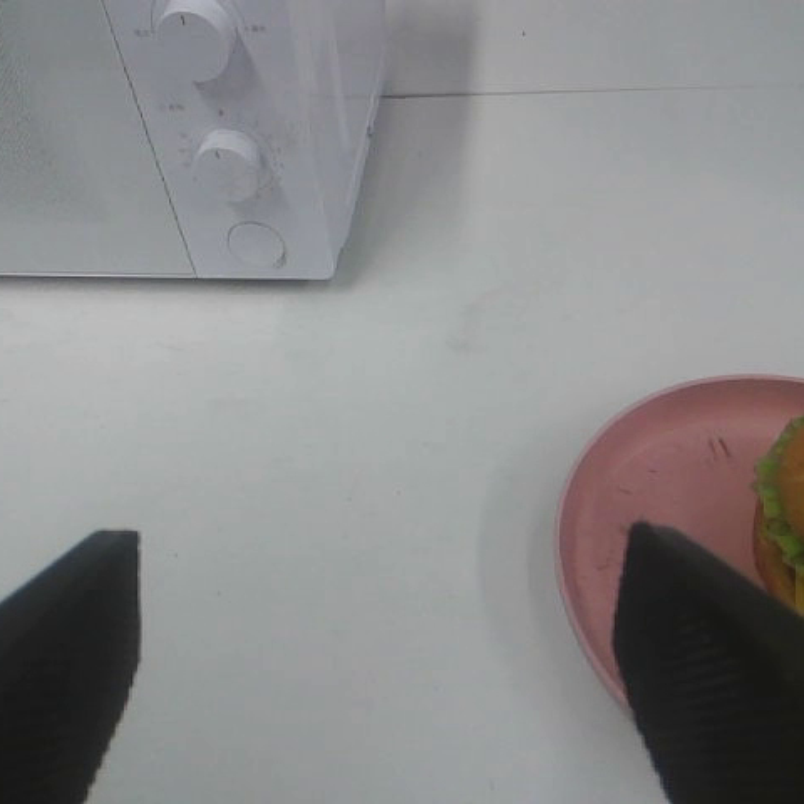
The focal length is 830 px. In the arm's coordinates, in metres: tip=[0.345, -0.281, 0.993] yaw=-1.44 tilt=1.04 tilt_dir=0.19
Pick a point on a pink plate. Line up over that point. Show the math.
Pink plate: at (664, 505)
Where the gripper would land: below the image
Error right in the image: about 0.121 m
Error up in the image: about 0.151 m
Image right, in the arm's axes = (cos(yaw), sin(yaw)) = (cos(-1.44), sin(-1.44)) = (0.130, -0.991)
Image up, in the arm's axes = (-sin(yaw), cos(yaw)) = (0.991, 0.130)
Move = error right * image right + error up * image up = 0.121 * (0.130, -0.991) + 0.151 * (0.991, 0.130) = (0.165, -0.100) m
Target = tip + move = (0.345, -0.281) + (0.165, -0.100) = (0.510, -0.381) m
Distance to move = sqrt(0.165^2 + (-0.100)^2) = 0.193 m
Lined up to begin with (within 0.02 m)? 0.193 >= 0.02, so no
